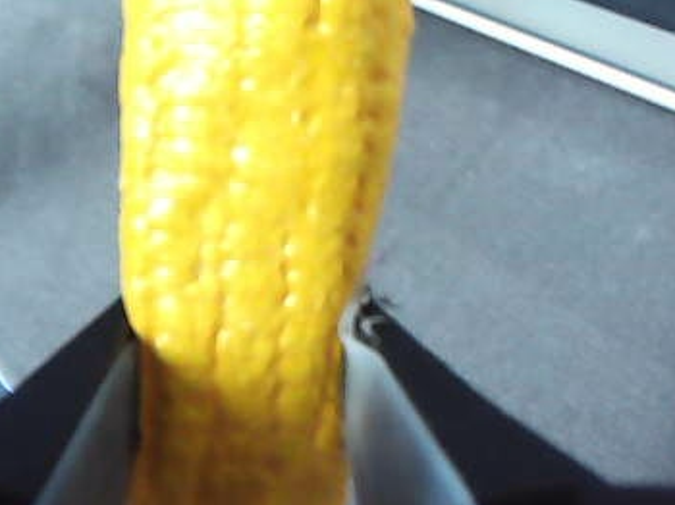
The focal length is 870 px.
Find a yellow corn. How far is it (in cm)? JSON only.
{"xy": [265, 2], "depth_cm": 10.4}
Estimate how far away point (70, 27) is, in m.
0.535
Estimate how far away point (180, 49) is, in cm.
10.6
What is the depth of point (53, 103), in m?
0.505
